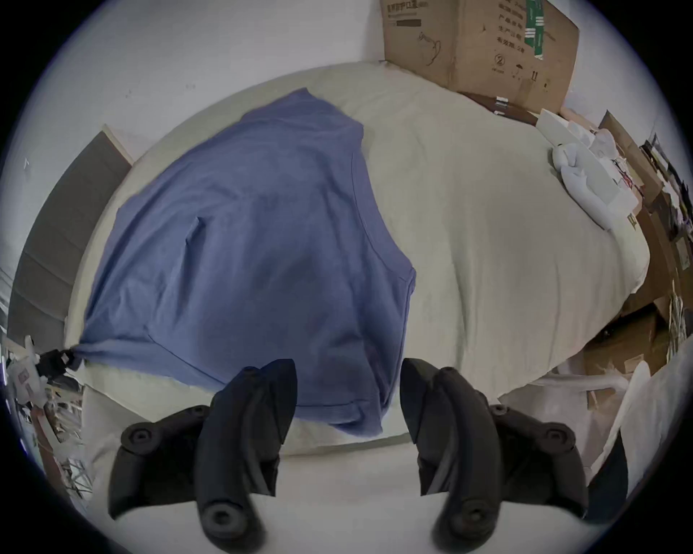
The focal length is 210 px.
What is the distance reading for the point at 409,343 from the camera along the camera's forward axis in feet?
0.457

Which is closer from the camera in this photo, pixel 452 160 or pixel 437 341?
pixel 437 341

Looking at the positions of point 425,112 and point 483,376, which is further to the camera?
point 425,112

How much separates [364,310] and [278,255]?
10.9 centimetres

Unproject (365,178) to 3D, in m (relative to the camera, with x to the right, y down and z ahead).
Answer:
(0.021, -0.112, 0.215)

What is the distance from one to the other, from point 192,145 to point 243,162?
301mm

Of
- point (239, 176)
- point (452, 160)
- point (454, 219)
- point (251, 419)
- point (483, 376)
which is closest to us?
point (251, 419)

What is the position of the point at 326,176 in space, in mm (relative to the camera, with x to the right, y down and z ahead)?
(-25, -131, 244)

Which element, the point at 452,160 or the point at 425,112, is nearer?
the point at 452,160

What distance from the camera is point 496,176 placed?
7.73 inches

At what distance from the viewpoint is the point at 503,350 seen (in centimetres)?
12.5

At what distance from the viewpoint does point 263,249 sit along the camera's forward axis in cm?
21.6

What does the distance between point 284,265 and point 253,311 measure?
0.058 m

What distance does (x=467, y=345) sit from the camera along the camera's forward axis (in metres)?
0.132

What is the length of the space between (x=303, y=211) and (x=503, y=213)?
0.745 ft

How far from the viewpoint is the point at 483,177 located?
0.196 meters

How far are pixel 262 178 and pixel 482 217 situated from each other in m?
0.279

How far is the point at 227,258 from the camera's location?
0.215m

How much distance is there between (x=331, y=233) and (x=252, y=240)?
0.094m

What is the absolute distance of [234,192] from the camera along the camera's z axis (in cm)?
25.0

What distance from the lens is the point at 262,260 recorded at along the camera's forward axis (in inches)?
8.37

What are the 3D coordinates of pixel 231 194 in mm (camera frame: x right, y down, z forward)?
(-164, -120, 250)

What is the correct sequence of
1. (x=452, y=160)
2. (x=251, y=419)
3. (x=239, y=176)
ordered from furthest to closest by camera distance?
1. (x=239, y=176)
2. (x=452, y=160)
3. (x=251, y=419)
